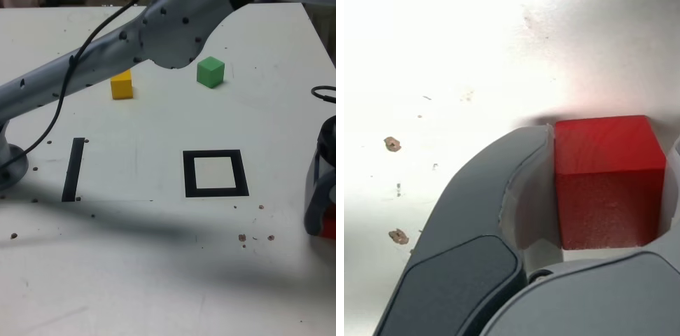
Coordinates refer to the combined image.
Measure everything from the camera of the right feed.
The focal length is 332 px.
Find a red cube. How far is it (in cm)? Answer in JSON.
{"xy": [609, 178], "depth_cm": 11.4}
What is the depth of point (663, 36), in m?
0.125
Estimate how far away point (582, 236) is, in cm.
12.6
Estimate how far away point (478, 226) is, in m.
0.081
